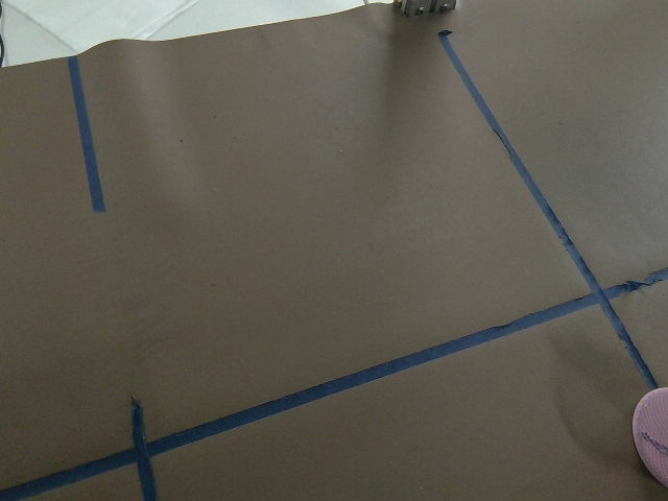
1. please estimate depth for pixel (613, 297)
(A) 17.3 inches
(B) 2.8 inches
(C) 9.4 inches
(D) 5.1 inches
A
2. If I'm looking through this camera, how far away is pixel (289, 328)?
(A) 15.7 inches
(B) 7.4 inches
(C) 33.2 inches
A
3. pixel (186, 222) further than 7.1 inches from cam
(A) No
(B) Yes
B
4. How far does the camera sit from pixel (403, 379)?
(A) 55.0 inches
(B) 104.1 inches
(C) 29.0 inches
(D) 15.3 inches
D
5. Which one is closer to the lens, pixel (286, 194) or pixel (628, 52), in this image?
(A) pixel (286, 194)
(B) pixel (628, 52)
A
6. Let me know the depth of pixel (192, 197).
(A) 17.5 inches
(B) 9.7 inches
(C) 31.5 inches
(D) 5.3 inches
A
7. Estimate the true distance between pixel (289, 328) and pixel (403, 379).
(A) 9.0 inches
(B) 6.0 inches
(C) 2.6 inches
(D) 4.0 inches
D
